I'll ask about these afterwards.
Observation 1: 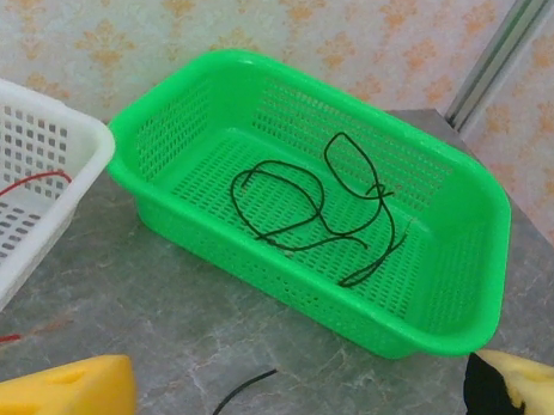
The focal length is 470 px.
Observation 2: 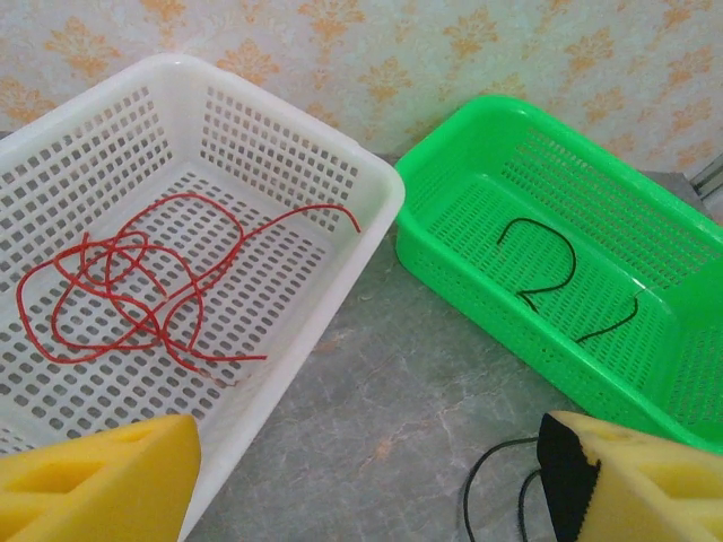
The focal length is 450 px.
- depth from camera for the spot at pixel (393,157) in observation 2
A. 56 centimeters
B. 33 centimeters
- A. 56 centimeters
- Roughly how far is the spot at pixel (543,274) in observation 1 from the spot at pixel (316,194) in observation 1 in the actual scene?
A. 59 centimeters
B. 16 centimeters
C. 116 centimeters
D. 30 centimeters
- D. 30 centimeters
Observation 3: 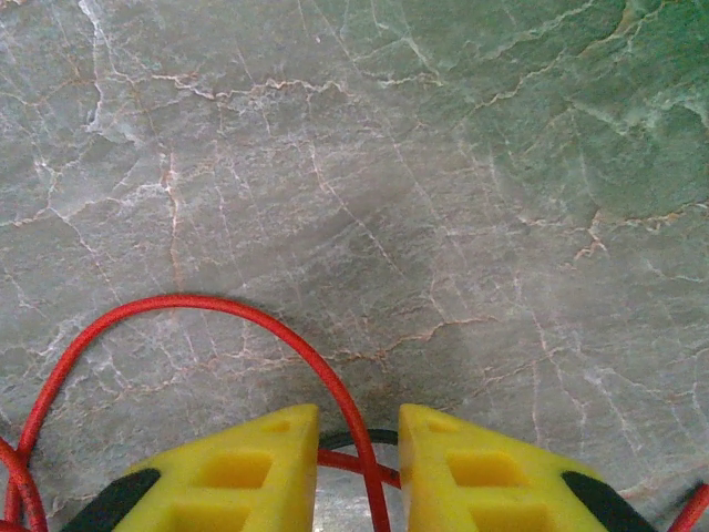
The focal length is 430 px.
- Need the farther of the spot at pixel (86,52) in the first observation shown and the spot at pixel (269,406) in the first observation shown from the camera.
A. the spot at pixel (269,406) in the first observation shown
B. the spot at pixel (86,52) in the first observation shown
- B. the spot at pixel (86,52) in the first observation shown
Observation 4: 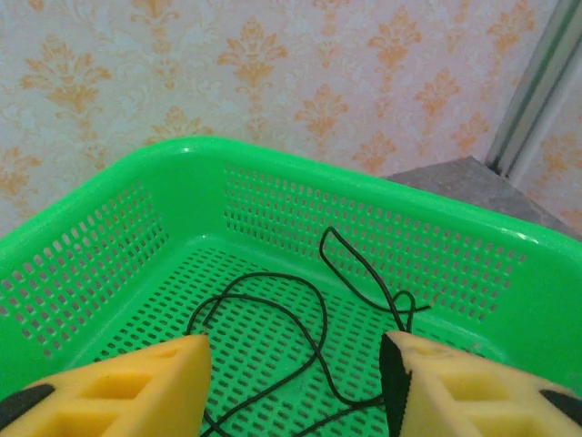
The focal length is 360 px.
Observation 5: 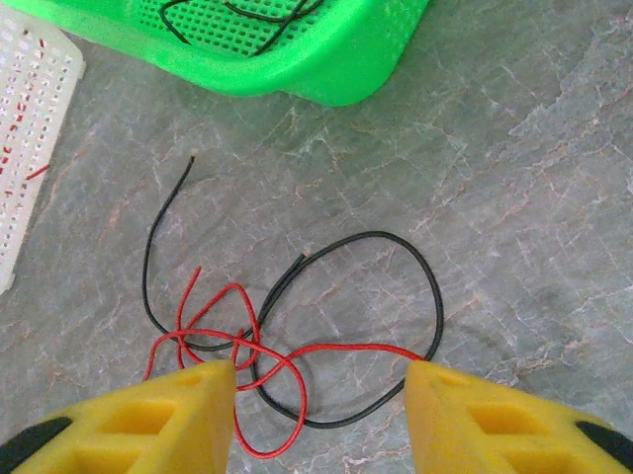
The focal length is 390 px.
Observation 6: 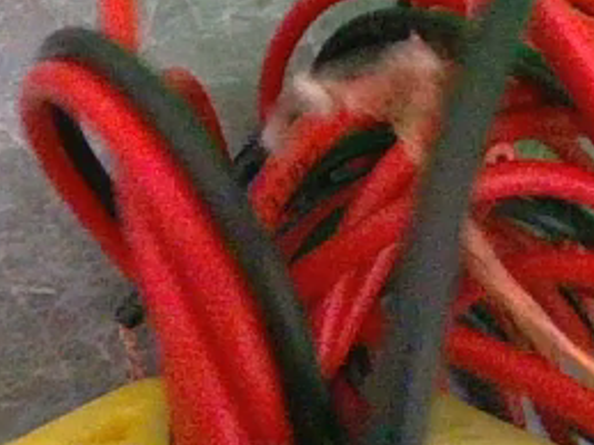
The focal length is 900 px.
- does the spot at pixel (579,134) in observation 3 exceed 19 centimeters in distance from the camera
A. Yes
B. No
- B. No
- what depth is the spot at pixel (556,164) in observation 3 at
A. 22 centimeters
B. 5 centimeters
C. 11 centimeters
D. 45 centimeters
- C. 11 centimeters
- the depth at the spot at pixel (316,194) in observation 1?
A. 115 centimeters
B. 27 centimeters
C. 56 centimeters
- C. 56 centimeters
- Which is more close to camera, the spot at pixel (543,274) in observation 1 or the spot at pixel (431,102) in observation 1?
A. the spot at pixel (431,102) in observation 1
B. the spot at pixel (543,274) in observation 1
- B. the spot at pixel (543,274) in observation 1
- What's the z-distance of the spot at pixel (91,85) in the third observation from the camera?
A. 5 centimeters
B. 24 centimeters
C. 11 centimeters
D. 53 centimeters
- C. 11 centimeters
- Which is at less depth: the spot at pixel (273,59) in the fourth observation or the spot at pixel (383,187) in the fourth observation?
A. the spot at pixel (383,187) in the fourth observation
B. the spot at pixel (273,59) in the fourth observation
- A. the spot at pixel (383,187) in the fourth observation
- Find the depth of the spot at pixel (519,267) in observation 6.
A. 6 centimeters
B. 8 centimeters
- B. 8 centimeters
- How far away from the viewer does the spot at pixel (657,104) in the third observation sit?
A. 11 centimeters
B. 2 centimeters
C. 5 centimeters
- A. 11 centimeters
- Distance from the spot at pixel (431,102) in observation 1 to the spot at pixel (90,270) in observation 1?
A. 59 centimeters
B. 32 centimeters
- A. 59 centimeters
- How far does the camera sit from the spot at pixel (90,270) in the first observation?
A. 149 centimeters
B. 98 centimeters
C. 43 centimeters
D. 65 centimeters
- C. 43 centimeters
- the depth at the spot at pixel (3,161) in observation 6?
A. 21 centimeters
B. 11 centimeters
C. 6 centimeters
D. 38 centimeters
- B. 11 centimeters
